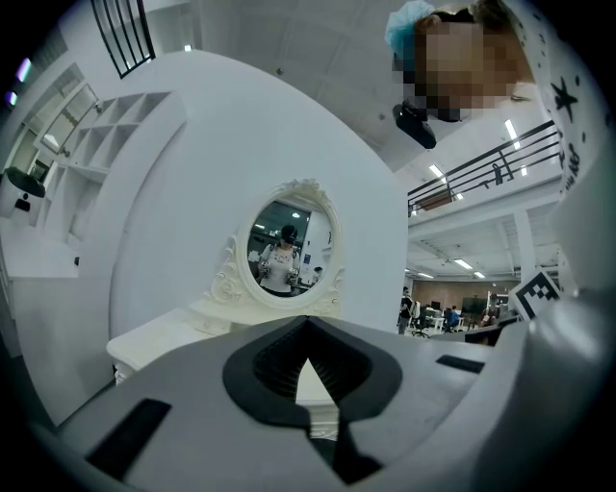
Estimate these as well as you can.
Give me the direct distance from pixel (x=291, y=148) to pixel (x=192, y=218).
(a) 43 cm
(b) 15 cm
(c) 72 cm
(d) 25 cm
c
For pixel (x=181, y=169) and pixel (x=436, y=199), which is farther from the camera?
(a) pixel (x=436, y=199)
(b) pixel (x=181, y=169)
a
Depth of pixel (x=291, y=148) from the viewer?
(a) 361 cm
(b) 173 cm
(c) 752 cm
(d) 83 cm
d
